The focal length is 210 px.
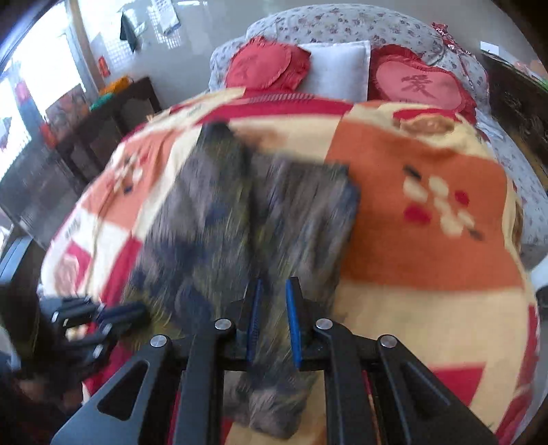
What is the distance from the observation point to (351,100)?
0.586m

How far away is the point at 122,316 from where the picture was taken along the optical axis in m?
0.161

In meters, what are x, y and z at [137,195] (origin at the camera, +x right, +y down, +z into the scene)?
(-0.275, -0.068, 0.354)

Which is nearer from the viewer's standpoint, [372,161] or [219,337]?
[219,337]

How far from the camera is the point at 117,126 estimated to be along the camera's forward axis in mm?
1779

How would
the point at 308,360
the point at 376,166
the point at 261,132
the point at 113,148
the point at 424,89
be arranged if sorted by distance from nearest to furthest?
1. the point at 308,360
2. the point at 376,166
3. the point at 261,132
4. the point at 424,89
5. the point at 113,148

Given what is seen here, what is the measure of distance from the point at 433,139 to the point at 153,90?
208.9cm

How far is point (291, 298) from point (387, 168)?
21.0cm

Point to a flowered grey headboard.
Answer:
(342,24)

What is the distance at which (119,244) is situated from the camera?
0.291m

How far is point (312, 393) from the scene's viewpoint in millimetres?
141

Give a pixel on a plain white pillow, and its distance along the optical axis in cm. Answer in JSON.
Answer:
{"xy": [336, 68], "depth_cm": 54.7}

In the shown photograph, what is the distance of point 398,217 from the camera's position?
20.0 cm

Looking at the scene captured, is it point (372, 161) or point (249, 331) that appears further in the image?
point (372, 161)

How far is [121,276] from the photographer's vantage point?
24.9 cm

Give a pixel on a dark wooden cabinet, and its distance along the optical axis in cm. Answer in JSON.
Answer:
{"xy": [113, 116], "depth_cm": 163.9}

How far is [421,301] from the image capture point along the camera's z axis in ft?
0.542

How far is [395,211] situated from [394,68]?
694mm

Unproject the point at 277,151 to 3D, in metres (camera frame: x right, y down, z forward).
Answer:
(0.004, -0.103, 0.265)

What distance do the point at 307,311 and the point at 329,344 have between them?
24mm

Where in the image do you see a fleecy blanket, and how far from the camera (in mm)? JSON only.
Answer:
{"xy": [427, 253], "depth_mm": 179}
